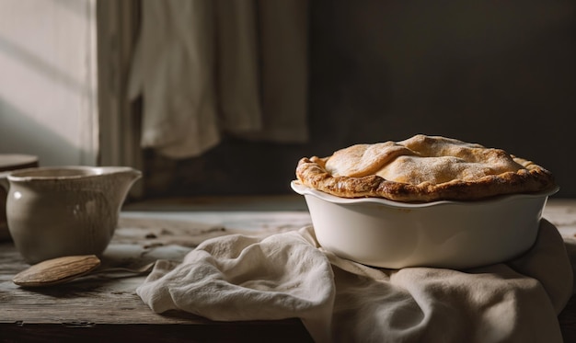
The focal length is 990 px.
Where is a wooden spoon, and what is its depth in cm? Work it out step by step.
Pixel: (67, 271)
Edge pixels: (12, 279), (154, 262)
Span in the image = √((154 − 12)² + (279 − 262)²) = 143 px
Actual span ≈ 15.4 cm
Distance from the camera = focal length × actual span ÷ span in the image = 990 × 15.4 ÷ 143 = 106.6 cm
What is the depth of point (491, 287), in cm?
93.2
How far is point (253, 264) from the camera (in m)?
1.020
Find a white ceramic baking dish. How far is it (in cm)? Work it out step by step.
Pixel: (425, 229)
Edge pixels: (315, 227), (537, 231)
Span in the image = √((537 − 315)² + (231 − 227)²) = 222 px
Actual span ≈ 21.8 cm
Distance from the camera = focal length × actual span ÷ span in the image = 990 × 21.8 ÷ 222 = 97.2 cm
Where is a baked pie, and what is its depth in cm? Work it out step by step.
Pixel: (423, 171)
Edge pixels: (296, 169), (552, 175)
Span in the image = √((552 − 296)² + (175 − 169)²) = 256 px
Actual span ≈ 25.6 cm
Distance from the camera = focal length × actual span ÷ span in the image = 990 × 25.6 ÷ 256 = 99.0 cm
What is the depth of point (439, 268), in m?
0.978
